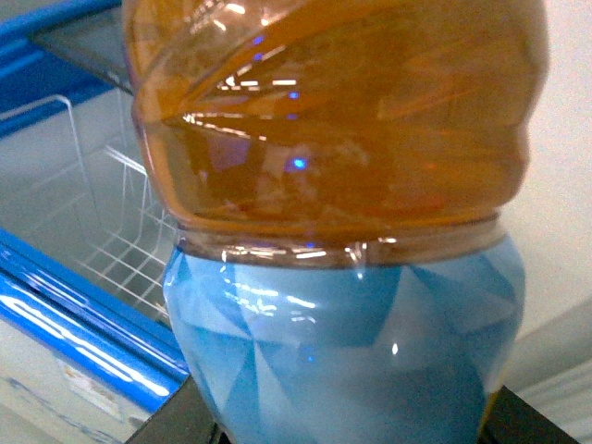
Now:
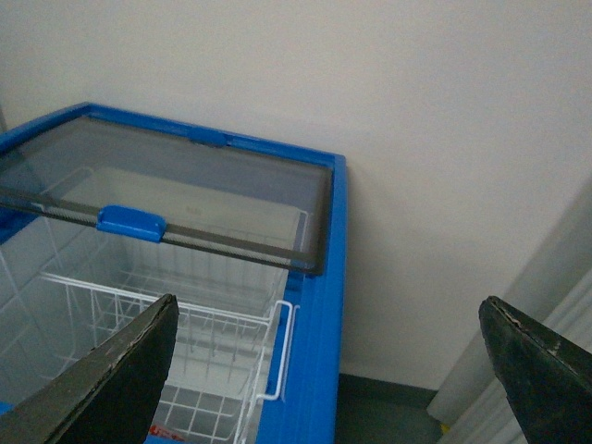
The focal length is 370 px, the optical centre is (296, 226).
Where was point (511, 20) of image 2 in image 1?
out of view
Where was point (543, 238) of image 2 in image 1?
out of view
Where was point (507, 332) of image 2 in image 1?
on the gripper
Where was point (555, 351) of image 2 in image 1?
on the gripper
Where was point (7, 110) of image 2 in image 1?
out of view
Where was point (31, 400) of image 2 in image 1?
on the gripper
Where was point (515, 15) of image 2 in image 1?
out of view
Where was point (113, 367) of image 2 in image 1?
on the gripper
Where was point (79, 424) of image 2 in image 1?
on the gripper
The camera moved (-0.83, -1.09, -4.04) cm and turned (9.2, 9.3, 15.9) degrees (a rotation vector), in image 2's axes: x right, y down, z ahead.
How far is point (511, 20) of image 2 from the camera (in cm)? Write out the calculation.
In image 1: out of view, so can't triangulate
Depth by eye ≈ 54.2 cm
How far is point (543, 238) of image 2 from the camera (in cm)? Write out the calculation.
In image 1: out of view, so can't triangulate
Depth by eye ≈ 74.2 cm
